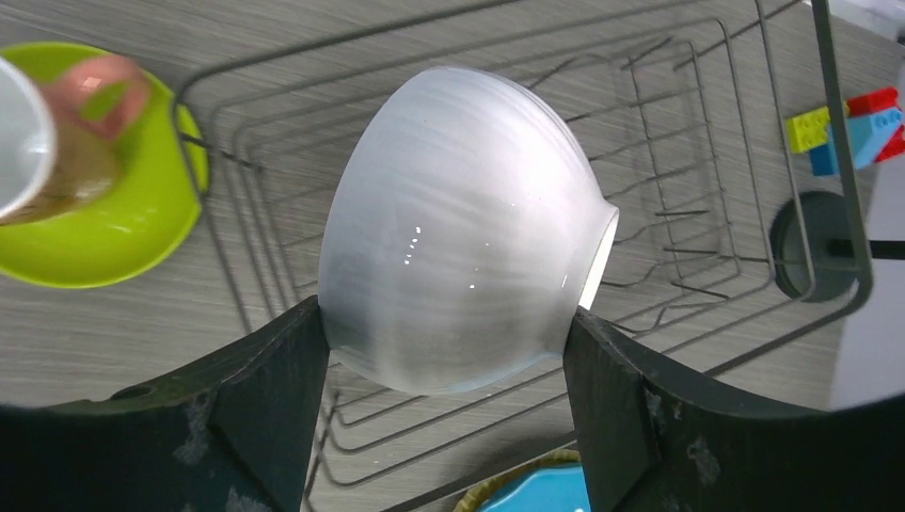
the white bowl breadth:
8.0 cm.
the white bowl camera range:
12.0 cm.
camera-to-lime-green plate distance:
29.7 cm.
